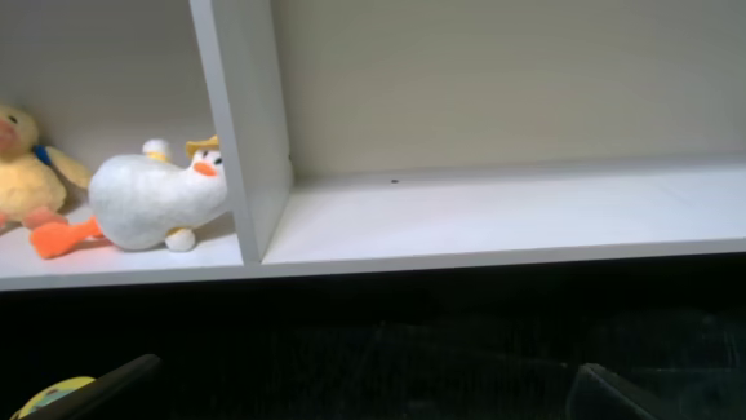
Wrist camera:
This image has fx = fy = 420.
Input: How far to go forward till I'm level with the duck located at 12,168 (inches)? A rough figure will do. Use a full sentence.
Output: In the gripper's forward direction, the gap from the tips to the duck located at 12,168 measures 11 inches.
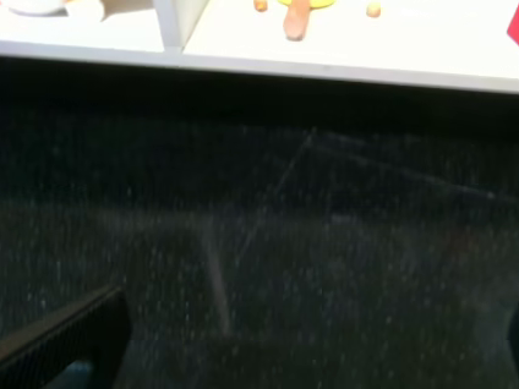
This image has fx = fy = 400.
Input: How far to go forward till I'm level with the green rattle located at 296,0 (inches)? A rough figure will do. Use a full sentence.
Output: In the gripper's forward direction, the gap from the tips to the green rattle located at 296,0 measures 10 inches.
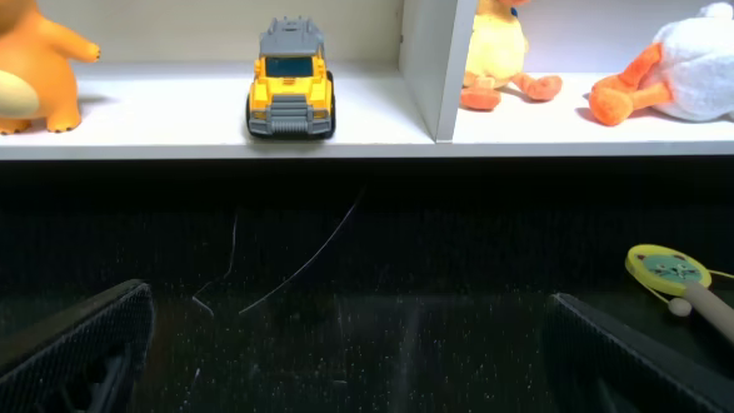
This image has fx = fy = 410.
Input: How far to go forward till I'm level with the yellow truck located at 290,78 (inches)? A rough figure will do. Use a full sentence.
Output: In the gripper's forward direction, the gap from the tips to the yellow truck located at 290,78 measures 8 inches.
